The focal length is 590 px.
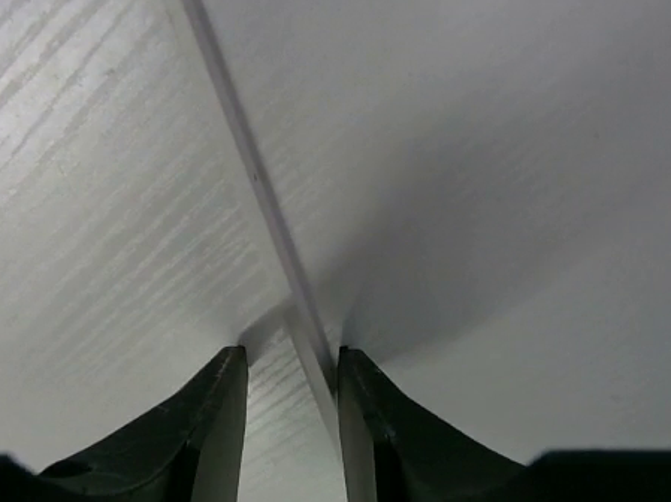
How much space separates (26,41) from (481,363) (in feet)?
0.418

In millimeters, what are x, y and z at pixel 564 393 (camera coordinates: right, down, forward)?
(58, 37, 153)

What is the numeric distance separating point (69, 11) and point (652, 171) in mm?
125

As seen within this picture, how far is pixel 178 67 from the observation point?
12.1 centimetres

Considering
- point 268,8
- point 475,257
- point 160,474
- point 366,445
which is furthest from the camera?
point 475,257

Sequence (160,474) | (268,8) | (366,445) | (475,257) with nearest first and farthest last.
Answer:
1. (160,474)
2. (366,445)
3. (268,8)
4. (475,257)

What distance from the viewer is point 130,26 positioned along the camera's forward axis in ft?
0.387

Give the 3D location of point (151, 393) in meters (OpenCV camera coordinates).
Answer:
(-0.050, 0.038, 0.154)

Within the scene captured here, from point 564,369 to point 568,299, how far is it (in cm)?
2.0

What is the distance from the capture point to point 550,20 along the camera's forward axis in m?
0.118

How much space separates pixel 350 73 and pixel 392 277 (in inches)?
1.85

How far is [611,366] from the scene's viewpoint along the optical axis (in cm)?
15.0

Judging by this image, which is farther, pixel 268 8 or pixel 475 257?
pixel 475 257

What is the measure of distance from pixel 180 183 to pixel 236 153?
0.049 ft

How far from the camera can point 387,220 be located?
5.29 inches

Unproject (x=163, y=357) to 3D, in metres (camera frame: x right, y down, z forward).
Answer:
(-0.045, 0.028, 0.149)

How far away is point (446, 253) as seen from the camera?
13.8 cm

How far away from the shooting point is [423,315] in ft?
0.473

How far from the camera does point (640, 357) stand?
149 mm

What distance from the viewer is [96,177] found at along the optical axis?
0.130 meters

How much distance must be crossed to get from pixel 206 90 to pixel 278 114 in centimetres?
1.6

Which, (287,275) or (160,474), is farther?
(287,275)

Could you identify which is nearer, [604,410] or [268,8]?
[268,8]
